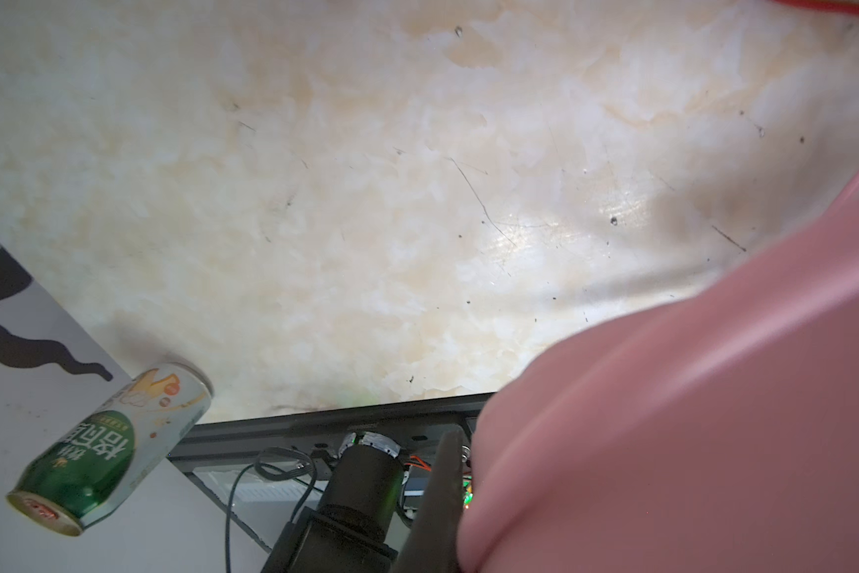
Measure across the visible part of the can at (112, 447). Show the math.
True size ~ 6.3 cm
Edge pixels: (88, 417), (140, 481)
Apparent size = sqrt((140 - 88)**2 + (481 - 417)**2) = 82 px
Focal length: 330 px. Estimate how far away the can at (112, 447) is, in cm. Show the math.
Depth = focal length * true size / apparent size = 330 * 6.3 / 82 = 25.4 cm
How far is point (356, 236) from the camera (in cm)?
22.5
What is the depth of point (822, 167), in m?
0.164
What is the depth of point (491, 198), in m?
0.198
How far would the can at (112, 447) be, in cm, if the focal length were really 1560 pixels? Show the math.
Depth = focal length * true size / apparent size = 1560 * 6.3 / 82 = 119.9 cm
